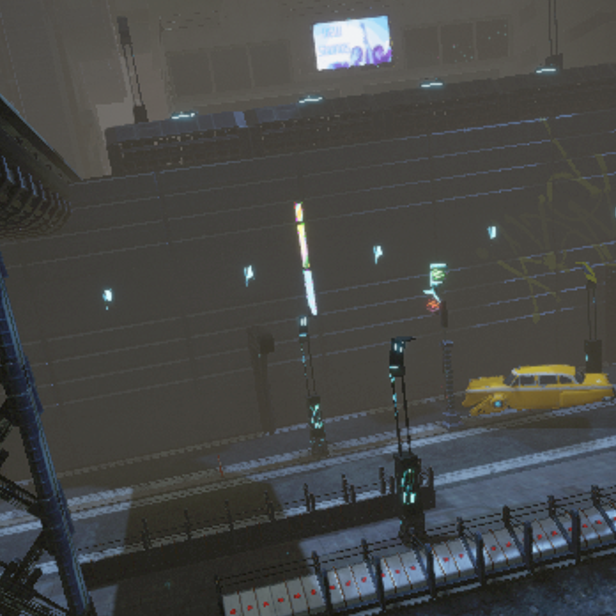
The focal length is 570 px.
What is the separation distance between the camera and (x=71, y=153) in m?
37.2

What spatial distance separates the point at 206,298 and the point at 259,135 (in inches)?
287

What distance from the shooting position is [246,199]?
25061mm

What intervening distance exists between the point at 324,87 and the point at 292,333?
2175 cm

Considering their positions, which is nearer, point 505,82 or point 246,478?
point 246,478

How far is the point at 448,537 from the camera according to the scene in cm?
1470

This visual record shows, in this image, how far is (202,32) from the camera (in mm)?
38806

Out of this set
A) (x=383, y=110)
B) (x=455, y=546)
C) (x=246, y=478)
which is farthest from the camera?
(x=383, y=110)

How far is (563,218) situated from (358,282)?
10484 mm

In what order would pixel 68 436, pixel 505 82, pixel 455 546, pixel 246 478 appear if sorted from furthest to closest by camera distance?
pixel 505 82
pixel 68 436
pixel 246 478
pixel 455 546

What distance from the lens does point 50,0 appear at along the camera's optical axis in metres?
39.0

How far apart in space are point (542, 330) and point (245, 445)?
52.3ft

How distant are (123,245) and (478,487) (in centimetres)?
1678

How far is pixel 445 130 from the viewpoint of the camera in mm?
27445

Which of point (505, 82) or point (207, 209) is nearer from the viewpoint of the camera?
point (207, 209)

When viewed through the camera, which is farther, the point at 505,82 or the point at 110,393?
the point at 505,82

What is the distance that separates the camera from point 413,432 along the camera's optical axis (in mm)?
23205

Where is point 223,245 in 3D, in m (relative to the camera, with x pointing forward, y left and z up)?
(24.94, 3.71, 2.55)

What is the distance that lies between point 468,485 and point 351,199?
45.0ft

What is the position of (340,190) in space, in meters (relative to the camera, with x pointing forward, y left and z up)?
(26.11, -1.34, 4.95)

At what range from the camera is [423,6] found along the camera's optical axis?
1661 inches

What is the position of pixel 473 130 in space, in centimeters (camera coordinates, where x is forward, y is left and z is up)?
(2732, -724, 764)

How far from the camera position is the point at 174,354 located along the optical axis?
24695 mm
